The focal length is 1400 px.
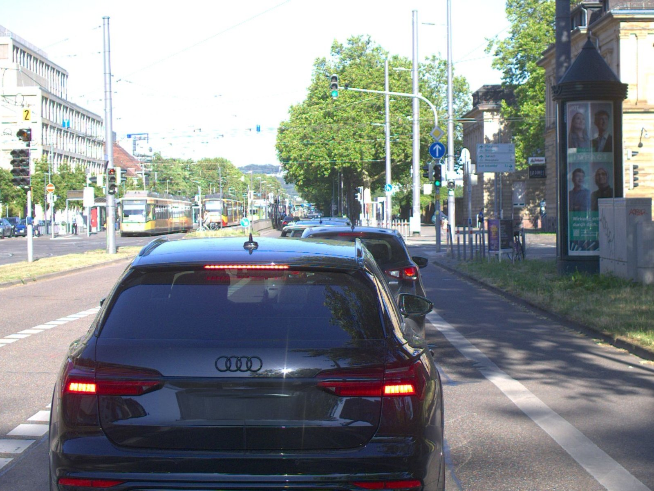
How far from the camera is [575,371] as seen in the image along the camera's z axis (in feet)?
48.0

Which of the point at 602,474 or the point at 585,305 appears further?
the point at 585,305

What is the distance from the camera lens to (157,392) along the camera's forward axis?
19.4 feet

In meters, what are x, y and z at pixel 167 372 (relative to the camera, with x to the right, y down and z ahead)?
(-0.68, 0.53, 5.92)

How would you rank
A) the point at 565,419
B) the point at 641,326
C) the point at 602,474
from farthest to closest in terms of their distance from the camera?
the point at 641,326, the point at 565,419, the point at 602,474

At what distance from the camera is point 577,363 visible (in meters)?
15.4

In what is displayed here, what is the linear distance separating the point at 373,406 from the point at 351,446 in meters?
0.20

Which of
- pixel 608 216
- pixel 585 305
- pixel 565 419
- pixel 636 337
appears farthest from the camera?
pixel 608 216

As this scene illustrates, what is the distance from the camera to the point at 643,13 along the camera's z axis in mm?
63992

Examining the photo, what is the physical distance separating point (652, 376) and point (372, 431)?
8.80m

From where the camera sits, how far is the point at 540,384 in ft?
43.9

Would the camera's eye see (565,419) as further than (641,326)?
No

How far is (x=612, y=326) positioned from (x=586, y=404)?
717 cm

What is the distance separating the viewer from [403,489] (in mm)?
5922

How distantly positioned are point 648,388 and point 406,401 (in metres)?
7.52

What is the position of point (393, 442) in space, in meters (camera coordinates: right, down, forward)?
(0.28, 0.83, 5.96)

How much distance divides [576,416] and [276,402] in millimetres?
5770

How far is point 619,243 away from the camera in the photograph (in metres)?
28.4

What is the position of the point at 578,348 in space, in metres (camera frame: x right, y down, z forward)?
(3.06, 1.25, 17.10)

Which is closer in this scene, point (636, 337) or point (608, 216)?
point (636, 337)

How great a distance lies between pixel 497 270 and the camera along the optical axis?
1319 inches

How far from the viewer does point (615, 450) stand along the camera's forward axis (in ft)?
31.0

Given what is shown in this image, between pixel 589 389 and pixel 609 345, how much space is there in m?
4.74
